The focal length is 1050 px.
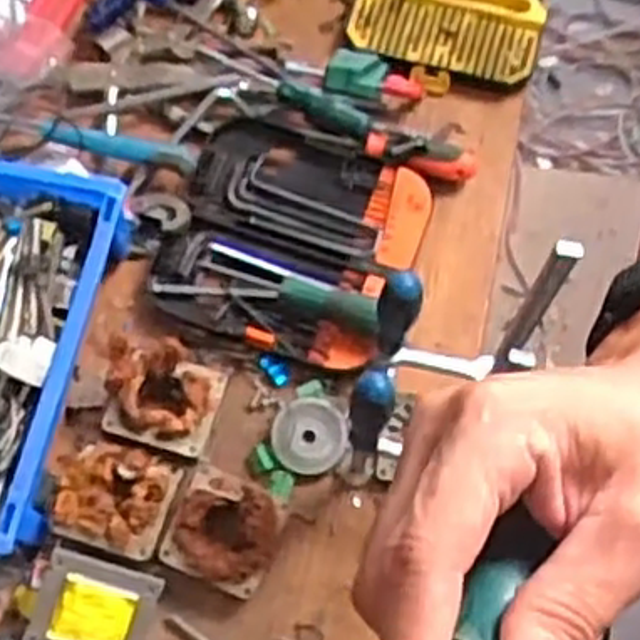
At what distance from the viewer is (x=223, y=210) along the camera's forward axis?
3.187ft

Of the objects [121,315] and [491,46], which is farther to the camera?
[491,46]

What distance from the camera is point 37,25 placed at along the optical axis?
1.028m

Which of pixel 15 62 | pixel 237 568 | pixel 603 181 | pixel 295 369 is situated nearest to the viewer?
pixel 237 568

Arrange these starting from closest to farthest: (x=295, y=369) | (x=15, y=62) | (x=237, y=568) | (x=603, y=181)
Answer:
1. (x=237, y=568)
2. (x=295, y=369)
3. (x=15, y=62)
4. (x=603, y=181)

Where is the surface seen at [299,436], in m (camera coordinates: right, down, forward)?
(-0.018, 0.097, 0.886)

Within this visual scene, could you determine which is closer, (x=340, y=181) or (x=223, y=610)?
(x=223, y=610)

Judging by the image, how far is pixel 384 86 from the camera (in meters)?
1.023

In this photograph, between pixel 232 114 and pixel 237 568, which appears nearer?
pixel 237 568

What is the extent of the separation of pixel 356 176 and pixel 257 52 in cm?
18.5

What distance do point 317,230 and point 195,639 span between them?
0.366m

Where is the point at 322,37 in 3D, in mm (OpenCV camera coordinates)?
(3, -292, 1083)

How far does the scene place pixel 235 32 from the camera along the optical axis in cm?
106.9

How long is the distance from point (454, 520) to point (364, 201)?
29.07 inches

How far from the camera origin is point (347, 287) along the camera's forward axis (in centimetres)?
93.3

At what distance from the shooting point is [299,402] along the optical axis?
0.900 m

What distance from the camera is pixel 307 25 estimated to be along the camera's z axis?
1.085 metres

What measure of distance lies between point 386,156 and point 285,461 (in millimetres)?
302

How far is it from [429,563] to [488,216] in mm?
796

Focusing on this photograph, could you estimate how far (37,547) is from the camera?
84.9 centimetres

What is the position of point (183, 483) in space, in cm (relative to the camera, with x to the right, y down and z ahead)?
(-11.1, 13.3, 86.1)

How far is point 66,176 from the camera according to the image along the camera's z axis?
0.897 m

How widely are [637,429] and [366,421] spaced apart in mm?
493
